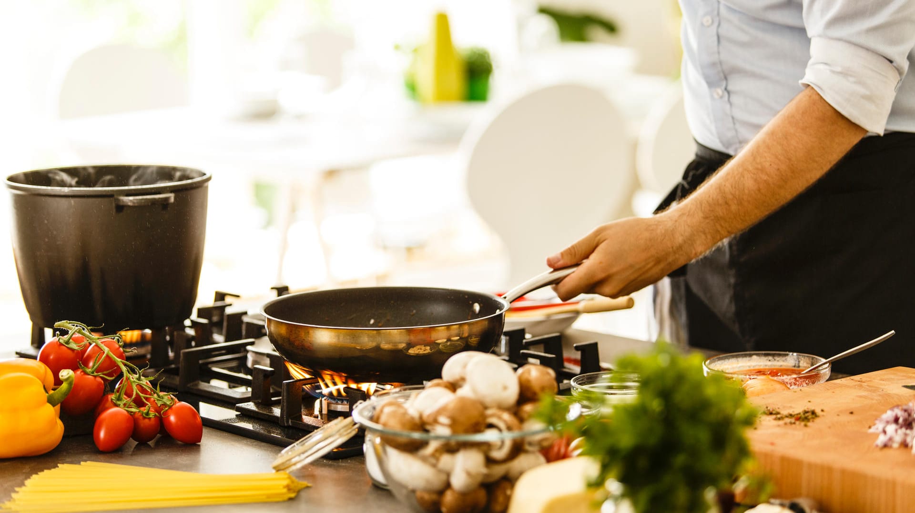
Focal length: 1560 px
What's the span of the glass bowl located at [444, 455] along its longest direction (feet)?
0.5ft
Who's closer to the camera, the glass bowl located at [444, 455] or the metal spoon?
the glass bowl
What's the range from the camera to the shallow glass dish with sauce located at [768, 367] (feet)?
5.9ft
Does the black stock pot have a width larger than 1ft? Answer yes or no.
no
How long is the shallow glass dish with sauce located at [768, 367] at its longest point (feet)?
0.5ft
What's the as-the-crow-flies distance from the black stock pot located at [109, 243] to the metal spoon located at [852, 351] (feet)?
2.9ft
